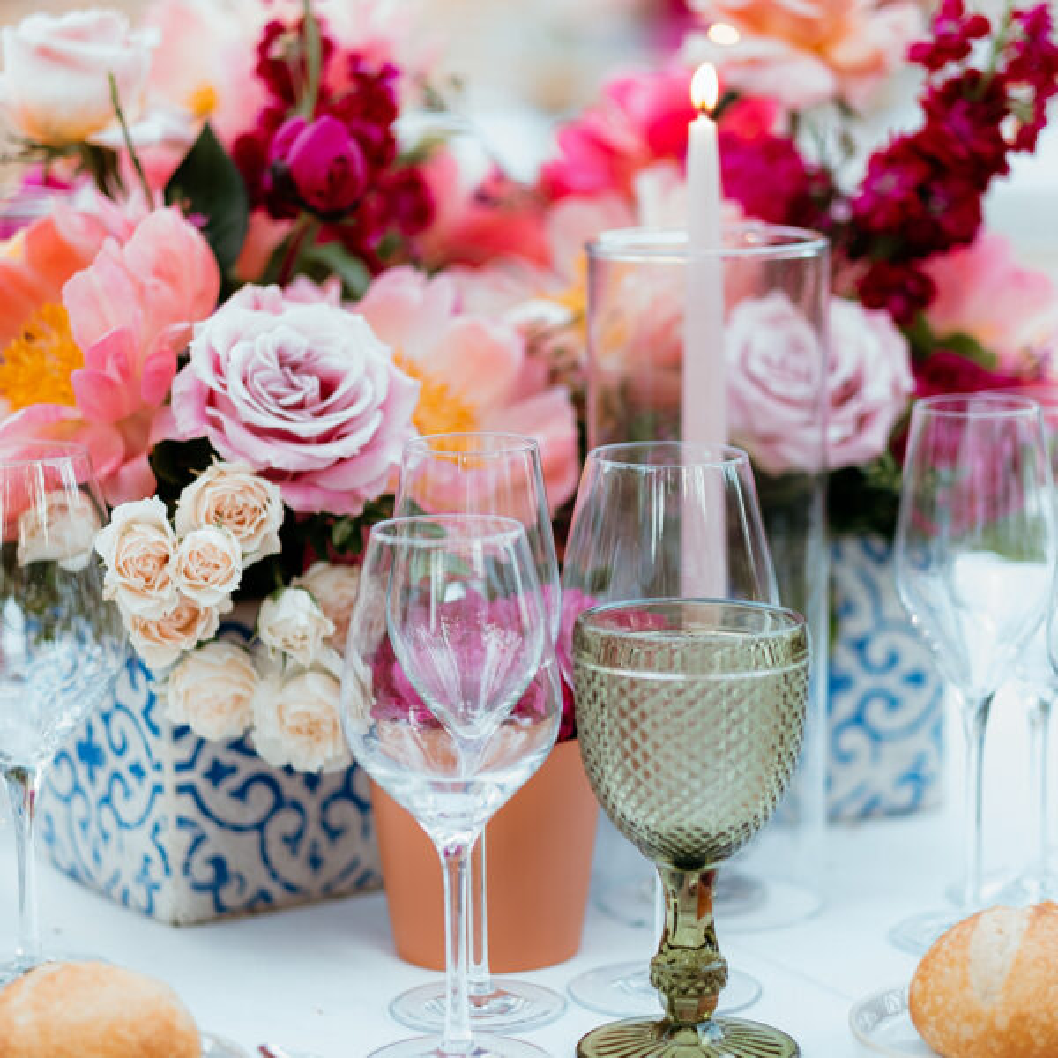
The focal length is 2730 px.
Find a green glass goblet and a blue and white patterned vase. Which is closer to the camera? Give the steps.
Green glass goblet: pixel (690, 783), depth: about 96.8 cm
Blue and white patterned vase: pixel (198, 817), depth: about 115.2 cm
Depths: 96.8 < 115.2
Closer to the camera: green glass goblet
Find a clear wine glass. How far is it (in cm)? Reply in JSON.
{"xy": [522, 501], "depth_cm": 103.1}
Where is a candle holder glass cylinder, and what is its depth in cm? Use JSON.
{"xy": [752, 402], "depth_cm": 120.8}
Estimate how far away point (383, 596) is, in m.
0.961
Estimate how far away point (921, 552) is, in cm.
114.5
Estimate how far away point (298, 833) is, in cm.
117.8
